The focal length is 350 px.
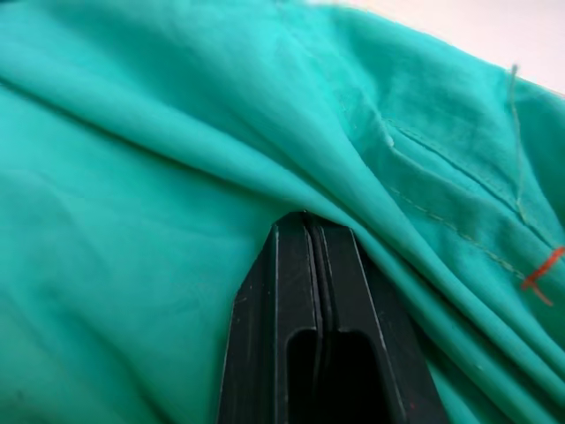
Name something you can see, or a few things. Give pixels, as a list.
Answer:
- short orange thread [539,275]

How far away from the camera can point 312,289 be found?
0.205 ft

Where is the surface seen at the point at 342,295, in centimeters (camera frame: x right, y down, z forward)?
(1.0, 1.5, 6.2)

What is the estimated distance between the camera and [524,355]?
0.065 m

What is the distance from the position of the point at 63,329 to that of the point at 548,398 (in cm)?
9.7

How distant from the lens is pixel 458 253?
0.074m

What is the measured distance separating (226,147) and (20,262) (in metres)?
0.055

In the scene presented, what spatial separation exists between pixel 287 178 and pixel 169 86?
4.6cm

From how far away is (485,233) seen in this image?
2.91 inches

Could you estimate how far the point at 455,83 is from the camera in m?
0.093

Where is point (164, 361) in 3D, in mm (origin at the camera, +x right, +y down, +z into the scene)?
(-25, 32, 72)

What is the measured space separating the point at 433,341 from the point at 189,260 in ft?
0.187

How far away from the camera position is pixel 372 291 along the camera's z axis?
0.213ft

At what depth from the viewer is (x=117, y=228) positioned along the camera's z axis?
3.33 inches

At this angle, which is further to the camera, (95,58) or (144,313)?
(95,58)

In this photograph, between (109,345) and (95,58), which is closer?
(109,345)

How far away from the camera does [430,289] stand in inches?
2.74
